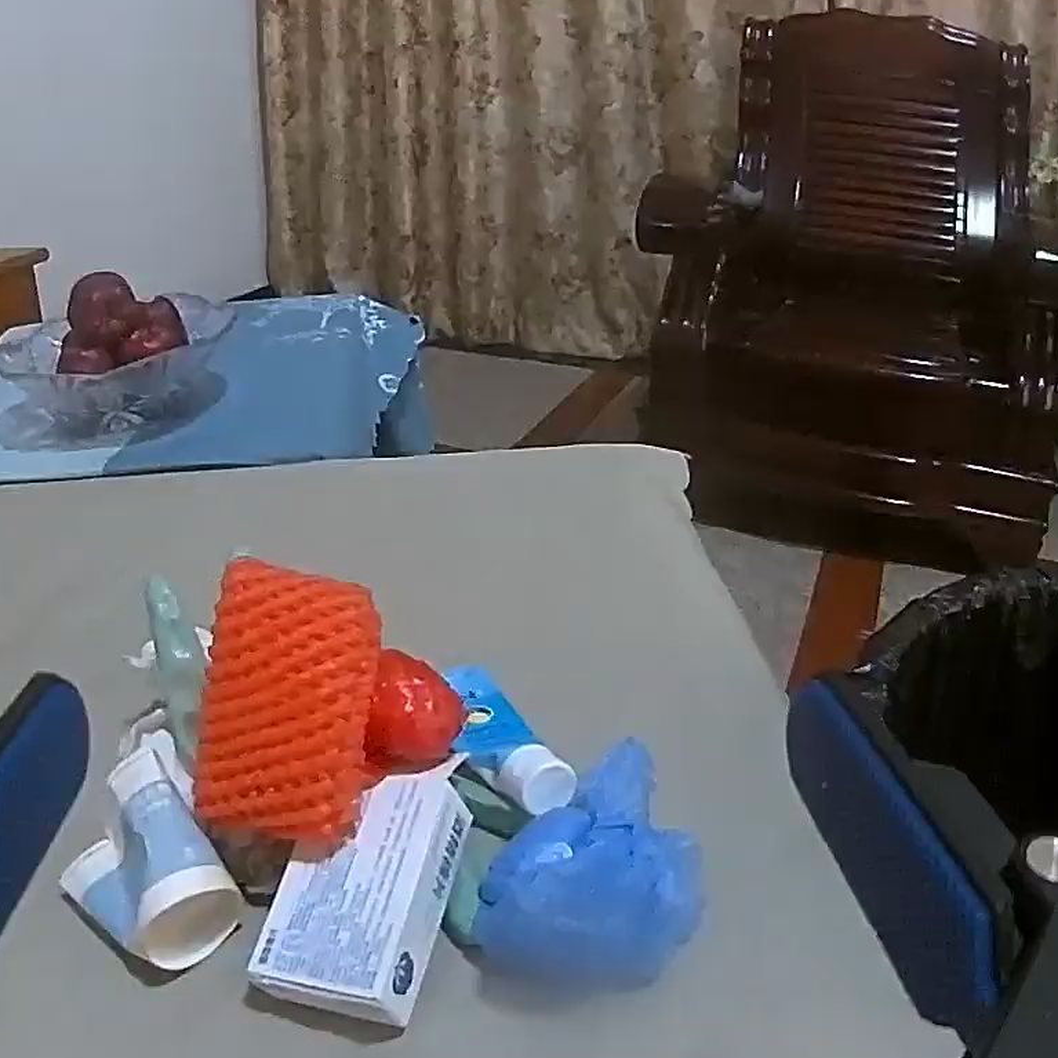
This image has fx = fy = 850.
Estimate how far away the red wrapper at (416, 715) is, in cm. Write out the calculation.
Real span ≈ 4.8 cm
Edges: (406, 772), (426, 662)
Apparent span = √((426 − 406)² + (772 − 662)²) = 112 px
Depth = focal length × real span ÷ apparent span = 850 × 4.8 ÷ 112 = 36.4 cm
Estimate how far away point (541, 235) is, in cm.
238.7
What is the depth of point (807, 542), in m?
1.46
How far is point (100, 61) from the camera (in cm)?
198.8
